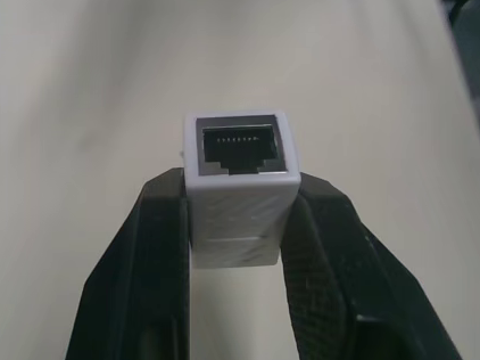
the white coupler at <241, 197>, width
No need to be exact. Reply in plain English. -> The white coupler at <241, 197>: about 20 mm.
